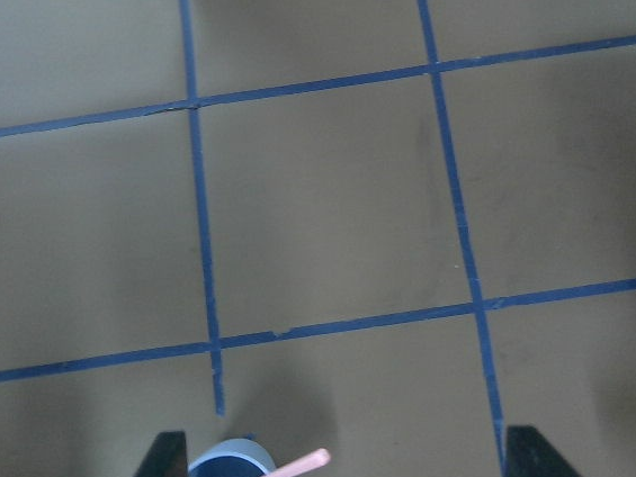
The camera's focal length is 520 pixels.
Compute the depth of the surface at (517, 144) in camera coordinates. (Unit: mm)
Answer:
Around 514mm.
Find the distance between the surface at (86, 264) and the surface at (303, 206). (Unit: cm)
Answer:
approx 21cm
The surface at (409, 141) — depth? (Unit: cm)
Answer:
Estimated at 51cm.
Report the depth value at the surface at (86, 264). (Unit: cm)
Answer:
I'd say 49cm.
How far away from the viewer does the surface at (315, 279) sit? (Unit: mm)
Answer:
The camera is 490mm from the surface at (315, 279).
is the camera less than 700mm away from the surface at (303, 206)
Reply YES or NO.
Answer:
YES.
